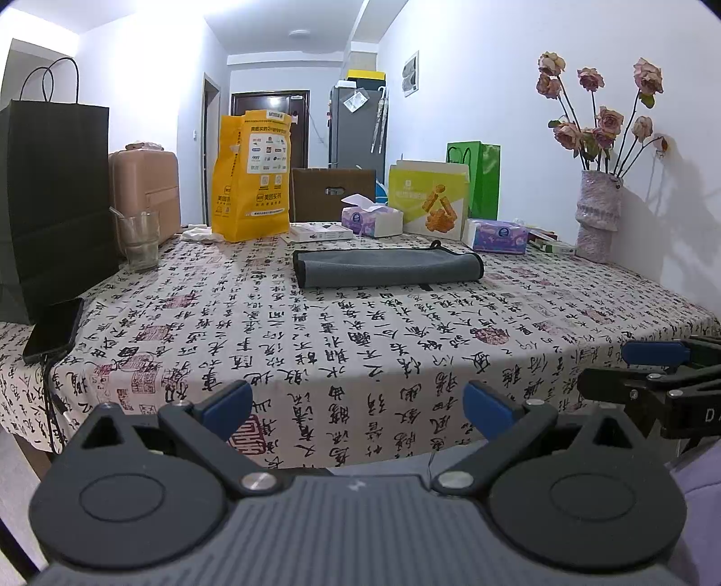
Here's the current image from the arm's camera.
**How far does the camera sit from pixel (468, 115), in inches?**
60.6in

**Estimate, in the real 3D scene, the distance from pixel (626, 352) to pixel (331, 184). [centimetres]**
145.4cm

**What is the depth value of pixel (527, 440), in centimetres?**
7.0cm

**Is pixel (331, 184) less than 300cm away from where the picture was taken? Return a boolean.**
true

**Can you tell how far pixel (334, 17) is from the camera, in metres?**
2.772m

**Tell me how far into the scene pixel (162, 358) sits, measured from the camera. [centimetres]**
28.4cm

